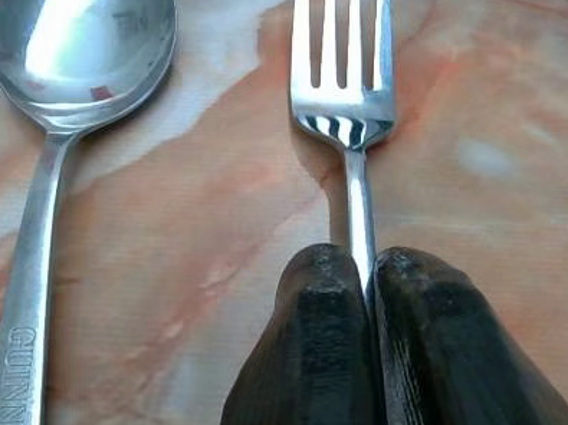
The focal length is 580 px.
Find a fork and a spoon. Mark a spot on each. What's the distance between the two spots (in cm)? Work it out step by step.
Fork: pixel (353, 117), depth ≈ 13.2 cm
Spoon: pixel (84, 16), depth ≈ 12.8 cm
Gap in the image plane ≈ 6.4 cm
Depth gap = 13.2 - 12.8 = 0.4 cm
Total distance = √(gap in the image plane² + depth gap²) = √(6.4² + 0.4²) = 6.4 cm
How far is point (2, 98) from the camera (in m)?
0.13
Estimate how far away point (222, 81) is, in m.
0.14
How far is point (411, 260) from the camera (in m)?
0.10
